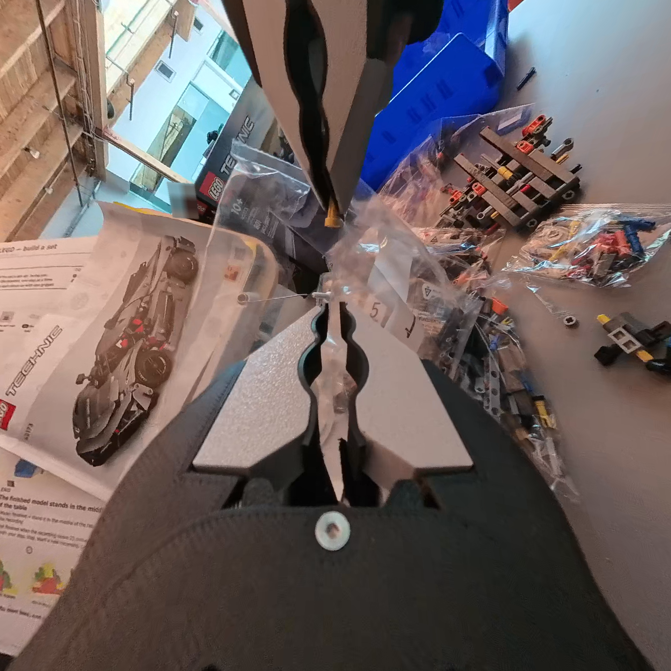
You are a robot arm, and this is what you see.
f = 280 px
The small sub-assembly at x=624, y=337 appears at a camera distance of 0.177 meters.
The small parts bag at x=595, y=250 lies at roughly 0.215 meters from the camera.
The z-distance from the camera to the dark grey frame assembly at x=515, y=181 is 0.274 meters.
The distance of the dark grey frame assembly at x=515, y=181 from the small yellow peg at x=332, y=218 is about 0.228 meters.
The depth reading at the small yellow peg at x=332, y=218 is 0.157 meters.
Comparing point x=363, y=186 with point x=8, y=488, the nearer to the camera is point x=363, y=186.
